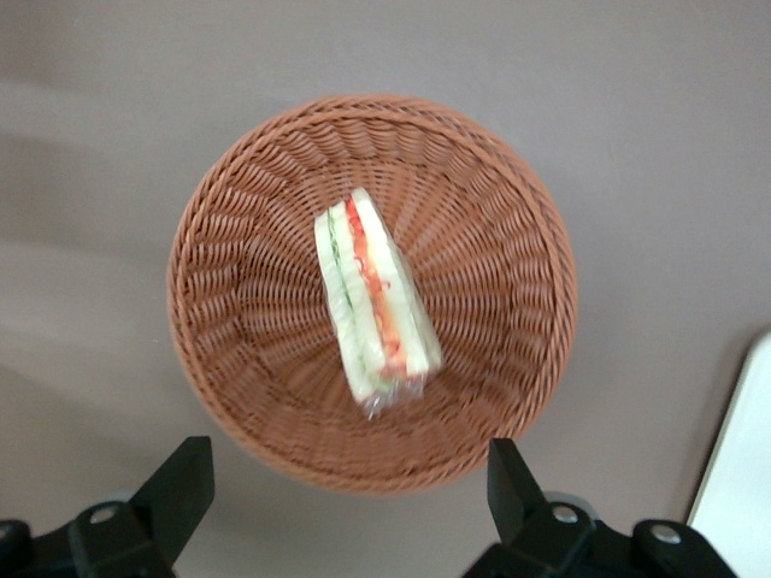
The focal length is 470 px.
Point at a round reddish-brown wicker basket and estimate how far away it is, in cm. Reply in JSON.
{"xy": [230, 349], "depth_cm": 37.4}
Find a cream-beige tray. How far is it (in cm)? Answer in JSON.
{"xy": [741, 483], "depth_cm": 40.6}
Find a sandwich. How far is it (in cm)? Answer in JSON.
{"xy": [371, 302], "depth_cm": 28.6}
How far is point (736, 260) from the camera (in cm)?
37.0
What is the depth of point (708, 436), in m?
0.401
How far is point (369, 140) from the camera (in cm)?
33.1
